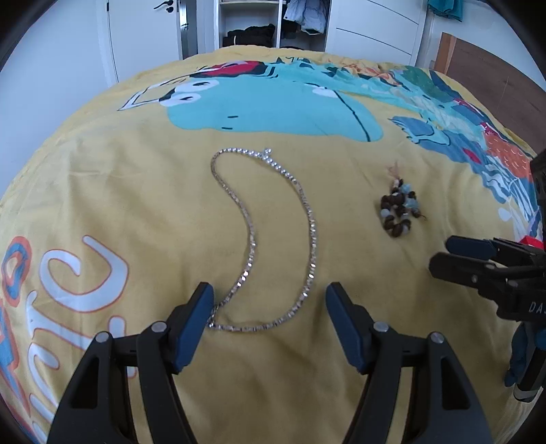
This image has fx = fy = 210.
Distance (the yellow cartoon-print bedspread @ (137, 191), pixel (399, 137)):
32.7 centimetres
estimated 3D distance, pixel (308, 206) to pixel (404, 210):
8.9 centimetres
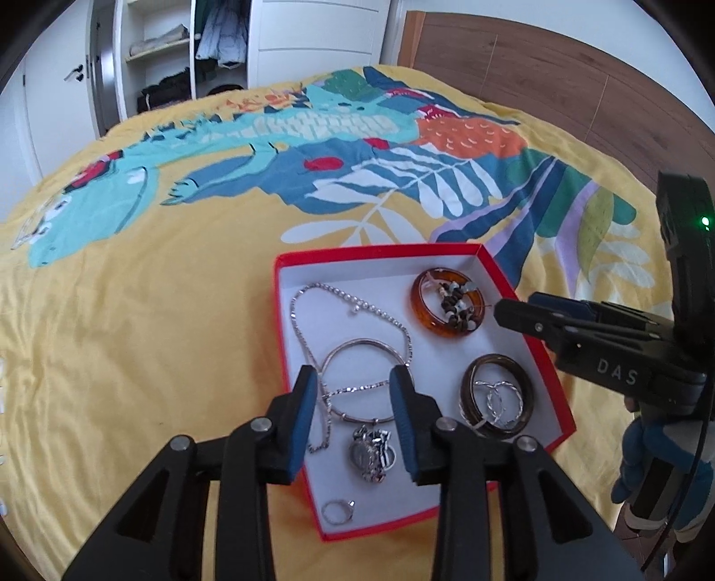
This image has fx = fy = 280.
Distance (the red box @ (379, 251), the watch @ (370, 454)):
16.2 centimetres
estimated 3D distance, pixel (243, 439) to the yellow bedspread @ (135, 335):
20.6 centimetres
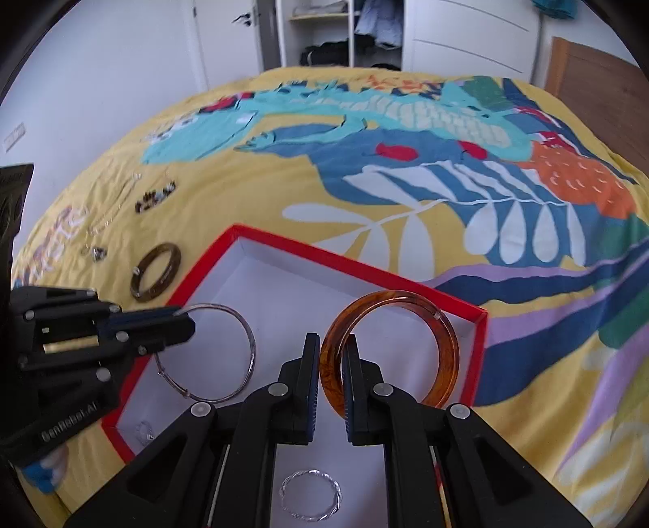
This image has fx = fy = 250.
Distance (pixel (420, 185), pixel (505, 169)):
18.9 centimetres
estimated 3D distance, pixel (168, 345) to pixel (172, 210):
23.4 centimetres
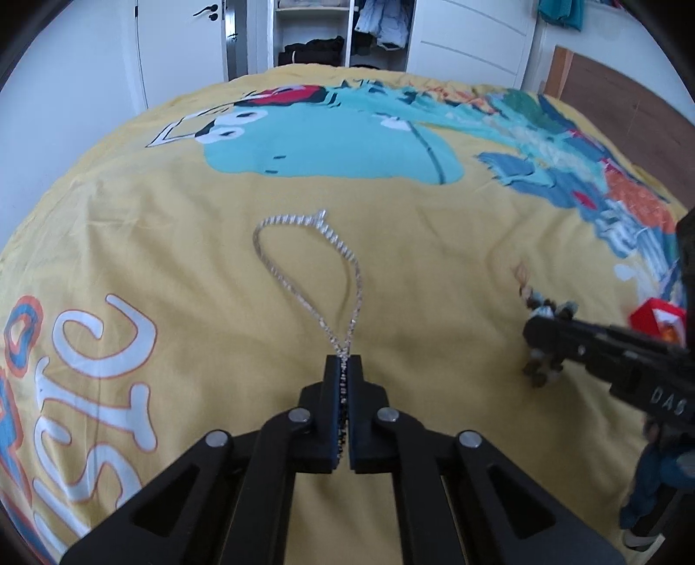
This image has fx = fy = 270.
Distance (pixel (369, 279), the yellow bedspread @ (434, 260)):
4.9 centimetres
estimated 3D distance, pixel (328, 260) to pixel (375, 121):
29.9 centimetres
